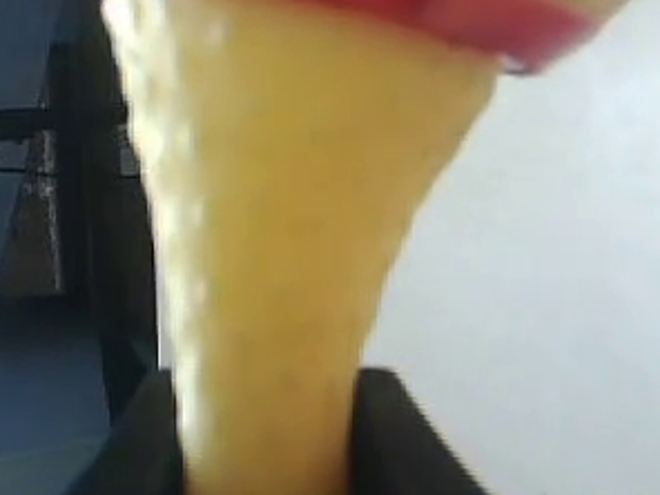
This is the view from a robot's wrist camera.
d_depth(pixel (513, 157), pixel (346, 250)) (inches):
14
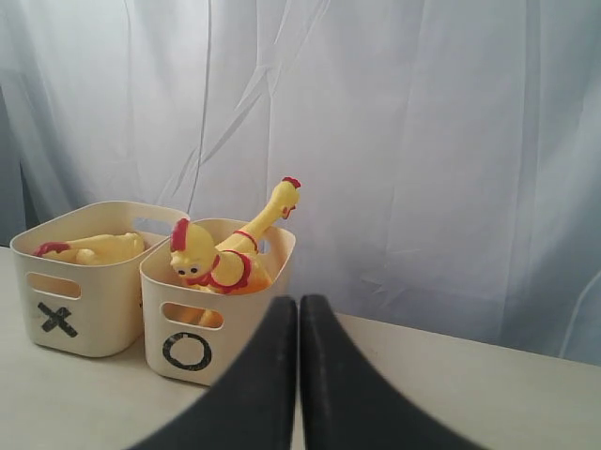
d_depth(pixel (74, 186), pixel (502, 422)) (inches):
19
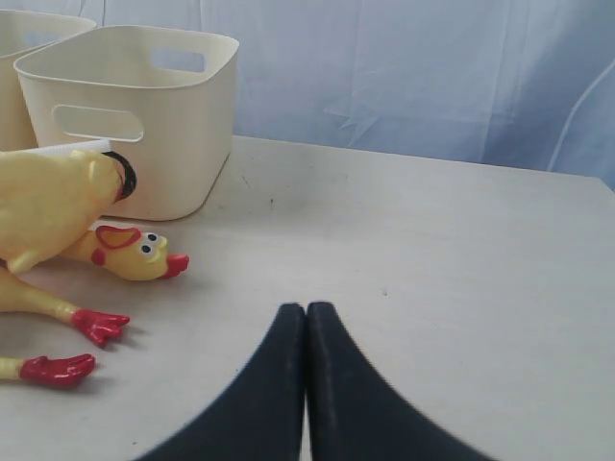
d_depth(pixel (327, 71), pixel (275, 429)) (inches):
27
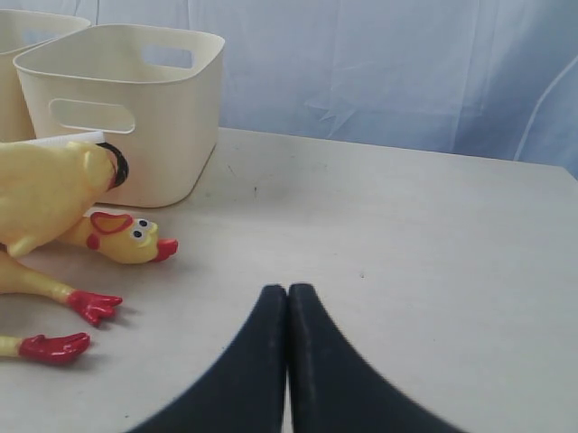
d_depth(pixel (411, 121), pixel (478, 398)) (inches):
18
